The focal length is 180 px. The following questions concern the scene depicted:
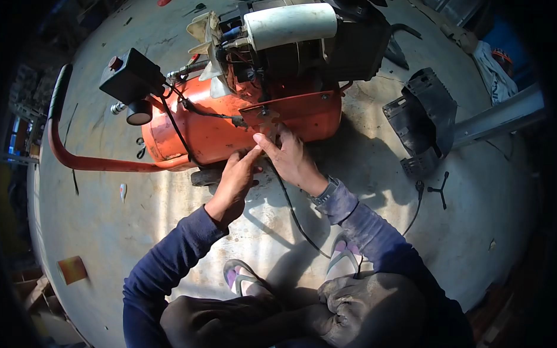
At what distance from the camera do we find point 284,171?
0.295 metres

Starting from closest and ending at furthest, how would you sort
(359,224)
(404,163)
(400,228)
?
(359,224)
(404,163)
(400,228)

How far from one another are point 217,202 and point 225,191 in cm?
1.9

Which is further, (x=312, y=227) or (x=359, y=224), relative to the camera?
(x=312, y=227)

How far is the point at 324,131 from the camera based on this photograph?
1.267 ft

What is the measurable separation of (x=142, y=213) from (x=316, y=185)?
2.313 ft

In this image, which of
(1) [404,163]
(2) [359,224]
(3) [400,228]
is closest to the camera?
(2) [359,224]

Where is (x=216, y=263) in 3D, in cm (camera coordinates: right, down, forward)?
(-21.3, 30.8, 55.0)

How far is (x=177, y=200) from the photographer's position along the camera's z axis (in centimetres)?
58.3

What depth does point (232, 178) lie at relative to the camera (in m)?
0.252

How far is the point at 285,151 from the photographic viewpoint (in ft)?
0.973

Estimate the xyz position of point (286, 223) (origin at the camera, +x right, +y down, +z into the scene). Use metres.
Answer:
(0.026, 0.153, 0.550)

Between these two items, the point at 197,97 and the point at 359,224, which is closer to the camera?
the point at 359,224

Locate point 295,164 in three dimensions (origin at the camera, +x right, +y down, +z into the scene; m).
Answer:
(0.027, -0.016, 0.287)

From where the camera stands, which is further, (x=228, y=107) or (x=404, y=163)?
(x=404, y=163)

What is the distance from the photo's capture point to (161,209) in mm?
584

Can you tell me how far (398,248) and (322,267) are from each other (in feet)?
1.086

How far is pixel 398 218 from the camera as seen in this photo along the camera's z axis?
0.534 metres

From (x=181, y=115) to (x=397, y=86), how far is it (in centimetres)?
78.7

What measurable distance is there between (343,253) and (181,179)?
0.601 m

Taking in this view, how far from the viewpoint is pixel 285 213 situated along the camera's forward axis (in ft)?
1.821

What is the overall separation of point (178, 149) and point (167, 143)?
2.9cm

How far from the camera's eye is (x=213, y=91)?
230mm
